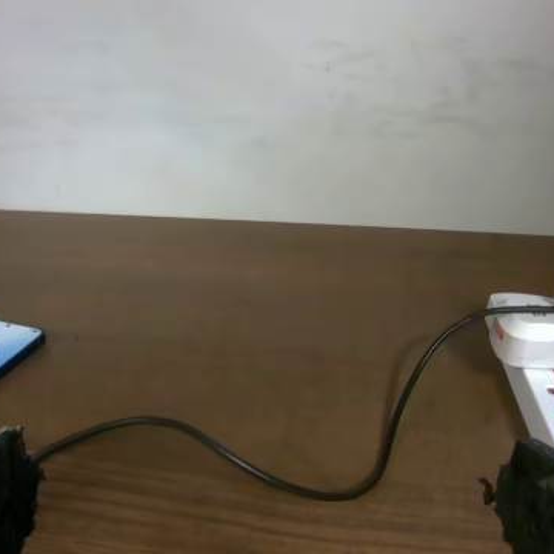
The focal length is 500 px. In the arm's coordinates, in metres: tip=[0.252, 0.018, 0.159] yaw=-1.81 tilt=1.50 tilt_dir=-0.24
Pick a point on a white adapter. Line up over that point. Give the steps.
White adapter: pixel (545, 327)
Going straight down, the gripper lands: below the picture
Error right in the picture: about 0.182 m
Error up in the picture: about 0.212 m
Picture right, in the arm's axes = (cos(yaw), sin(yaw)) = (cos(-1.81), sin(-1.81)) = (-0.237, -0.972)
Picture up, in the arm's axes = (-sin(yaw), cos(yaw)) = (0.972, -0.237)
Move = error right * picture right + error up * picture up = 0.182 * (-0.237, -0.972) + 0.212 * (0.972, -0.237) = (0.163, -0.227) m
New position = tip + move = (0.252, 0.018) + (0.163, -0.227) = (0.415, -0.209) m
Distance to move = sqrt(0.163^2 + (-0.227)^2) = 0.279 m
Lined up already (within 0.02 m)? 0.279 >= 0.02, so no
